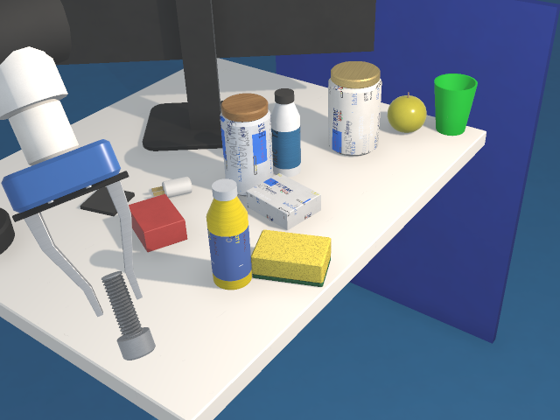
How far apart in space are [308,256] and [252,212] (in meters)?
0.180

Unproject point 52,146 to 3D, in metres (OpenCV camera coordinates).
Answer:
(-0.193, -0.054, 0.598)

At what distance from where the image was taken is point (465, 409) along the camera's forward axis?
1632 millimetres

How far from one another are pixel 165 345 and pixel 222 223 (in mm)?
158

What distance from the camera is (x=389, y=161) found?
1159 millimetres

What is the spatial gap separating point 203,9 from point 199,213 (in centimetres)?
33.4

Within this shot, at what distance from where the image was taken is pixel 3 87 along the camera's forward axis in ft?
1.908

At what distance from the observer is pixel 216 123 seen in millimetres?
1245

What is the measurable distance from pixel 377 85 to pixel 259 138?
22.6 centimetres

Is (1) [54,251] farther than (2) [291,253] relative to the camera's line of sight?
No

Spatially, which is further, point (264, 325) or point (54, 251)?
point (264, 325)

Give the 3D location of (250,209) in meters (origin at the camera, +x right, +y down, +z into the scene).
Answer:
(-0.044, -0.001, 1.057)

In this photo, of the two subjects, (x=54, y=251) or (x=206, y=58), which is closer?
(x=54, y=251)

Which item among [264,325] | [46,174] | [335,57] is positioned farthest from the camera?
[335,57]

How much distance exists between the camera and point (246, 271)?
90.2 centimetres

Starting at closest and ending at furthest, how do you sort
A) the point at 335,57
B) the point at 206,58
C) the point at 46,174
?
the point at 46,174, the point at 206,58, the point at 335,57

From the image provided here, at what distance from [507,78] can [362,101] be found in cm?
47.0

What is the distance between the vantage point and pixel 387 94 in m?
1.631

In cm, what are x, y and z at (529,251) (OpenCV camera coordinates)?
(74.6, 12.4, 210.6)

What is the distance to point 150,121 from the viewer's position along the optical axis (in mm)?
1284

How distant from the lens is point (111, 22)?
1163mm

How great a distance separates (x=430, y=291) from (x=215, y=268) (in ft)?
3.511

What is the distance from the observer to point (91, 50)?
118.9 cm
